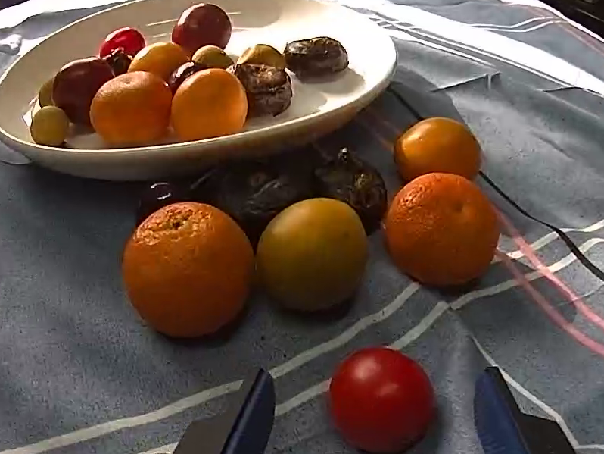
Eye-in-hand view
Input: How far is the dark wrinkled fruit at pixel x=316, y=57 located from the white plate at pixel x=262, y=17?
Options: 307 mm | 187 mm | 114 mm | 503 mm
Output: 114 mm
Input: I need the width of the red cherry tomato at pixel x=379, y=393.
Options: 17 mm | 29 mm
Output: 29 mm
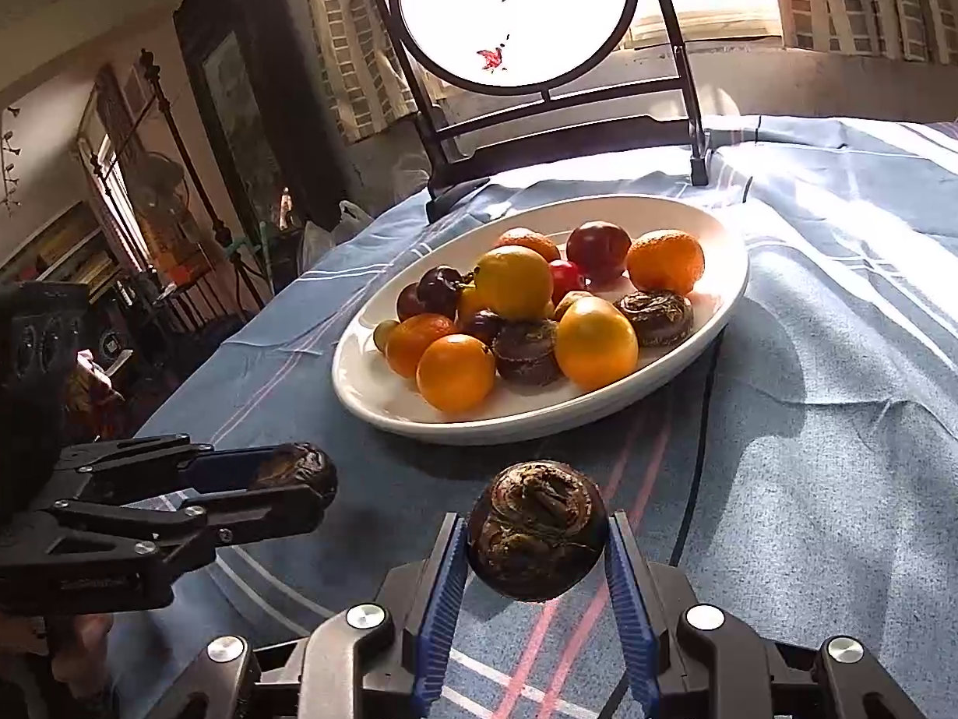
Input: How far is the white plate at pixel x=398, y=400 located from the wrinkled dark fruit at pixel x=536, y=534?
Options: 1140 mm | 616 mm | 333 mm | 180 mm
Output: 180 mm
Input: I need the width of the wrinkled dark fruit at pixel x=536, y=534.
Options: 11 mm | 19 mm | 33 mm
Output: 33 mm
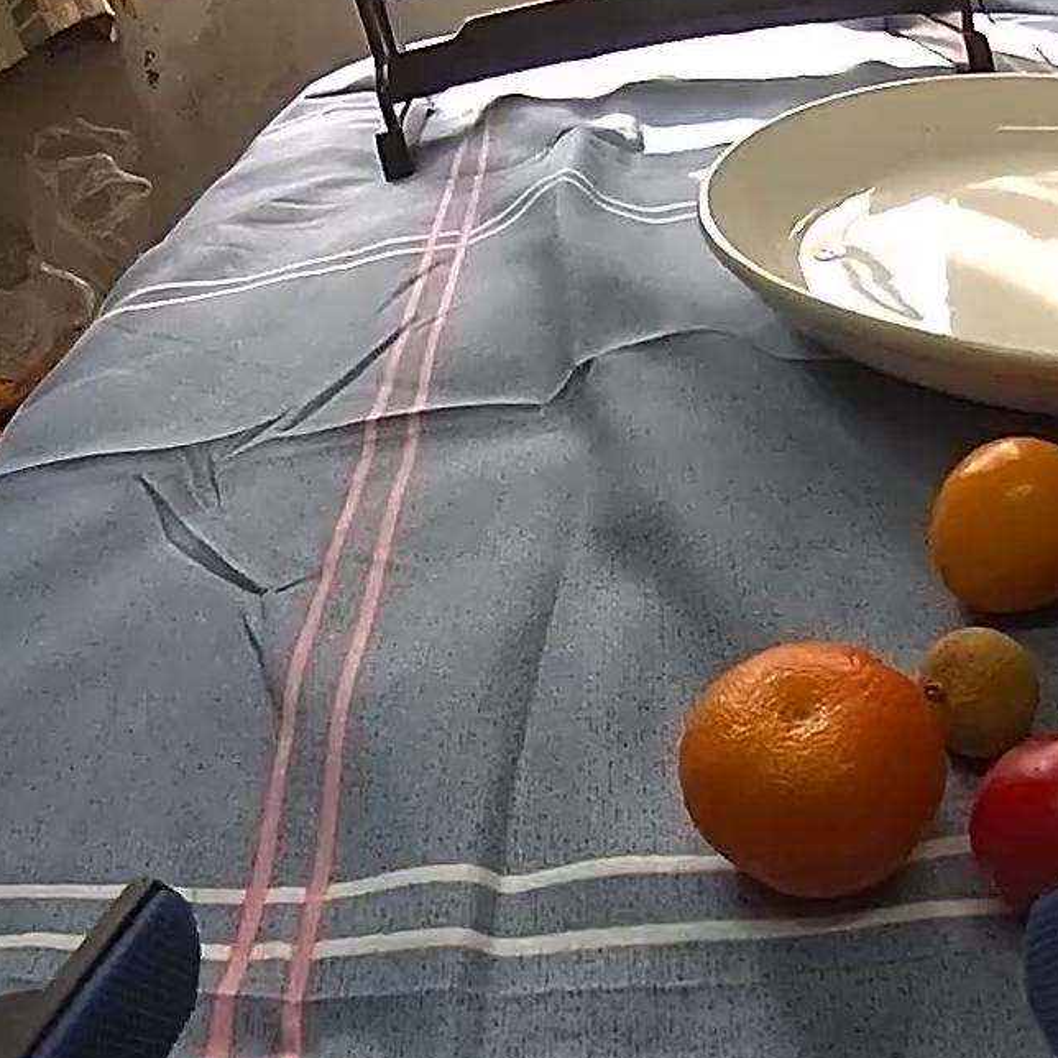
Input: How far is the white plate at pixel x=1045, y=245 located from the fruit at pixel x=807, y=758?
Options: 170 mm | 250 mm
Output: 250 mm
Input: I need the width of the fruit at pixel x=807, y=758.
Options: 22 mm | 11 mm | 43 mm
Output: 43 mm
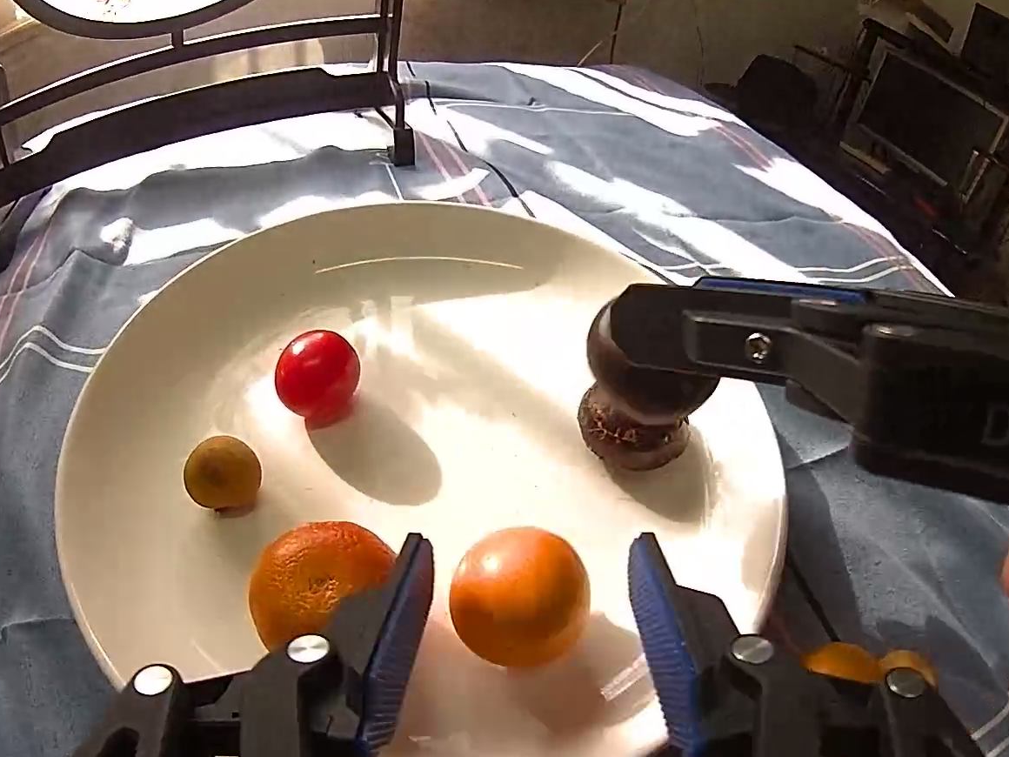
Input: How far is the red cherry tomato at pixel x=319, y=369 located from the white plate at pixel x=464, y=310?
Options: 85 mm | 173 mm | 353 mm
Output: 85 mm
